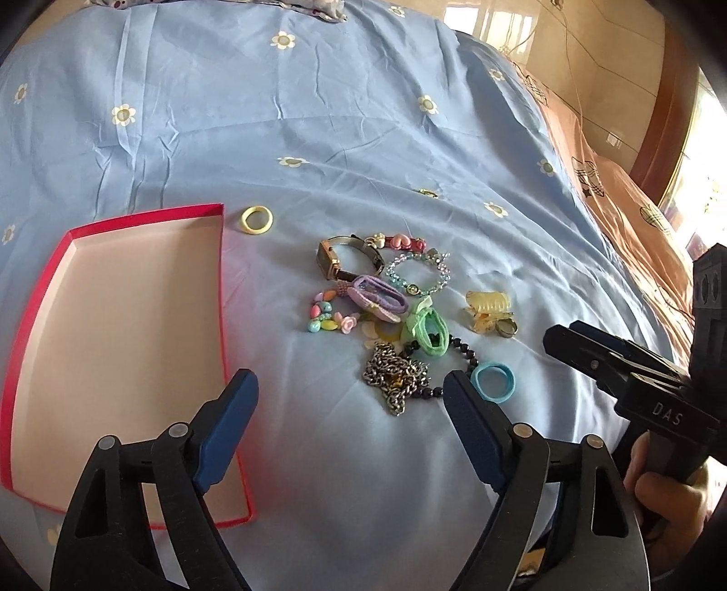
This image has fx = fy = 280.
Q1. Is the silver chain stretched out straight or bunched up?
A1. Bunched up in a pile

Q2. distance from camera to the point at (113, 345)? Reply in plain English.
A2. Roughly 16.4cm from the viewpoint.

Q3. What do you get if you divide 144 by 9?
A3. 144 divided by 9 is 16.

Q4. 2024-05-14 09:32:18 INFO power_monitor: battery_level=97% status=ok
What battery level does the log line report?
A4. The log line reports a battery level of 97%.

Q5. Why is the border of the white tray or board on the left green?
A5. The border isn't green; it is a pinkish red.

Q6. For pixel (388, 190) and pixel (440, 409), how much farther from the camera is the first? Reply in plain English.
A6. Around 18.3cm deeper.

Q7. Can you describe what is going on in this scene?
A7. An assortment of bracelets, hair ties, a chain and other small accessories lies on a blue cloth with a flower pattern. A pale tray or board with a coloured edge sits to the left, and black gripper jaws reach in from the bottom. On the right, a hand holds another black gripper labelled DAS.

